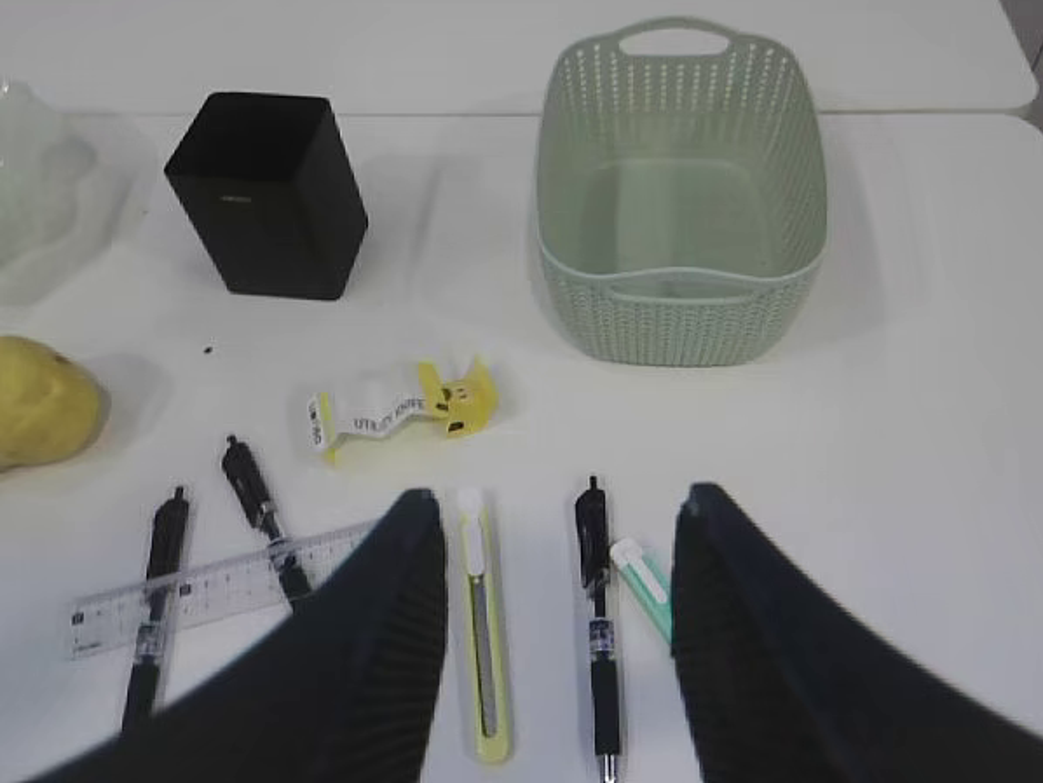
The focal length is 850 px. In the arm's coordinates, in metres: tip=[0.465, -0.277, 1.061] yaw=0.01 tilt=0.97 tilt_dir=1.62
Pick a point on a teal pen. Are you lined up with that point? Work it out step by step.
Teal pen: at (633, 564)
Spot straight below the gripper: (579, 739)
Error right in the image ≈ 0.028 m
Error up in the image ≈ 0.074 m
Image right, in the arm's axes = (cos(yaw), sin(yaw)) = (cos(0.01), sin(0.01)) = (1.000, 0.010)
Image up, in the arm's axes = (-sin(yaw), cos(yaw)) = (-0.010, 1.000)
Move = error right × image right + error up × image up = 0.028 × (1.000, 0.010) + 0.074 × (-0.010, 1.000) = (0.027, 0.074) m
Target = tip + move = (0.465, -0.277) + (0.027, 0.074) = (0.492, -0.203) m
Distance to move = √(0.027² + 0.074²) = 0.079 m
Lined up (within 0.02 m)? 0.079 ≥ 0.02, so no
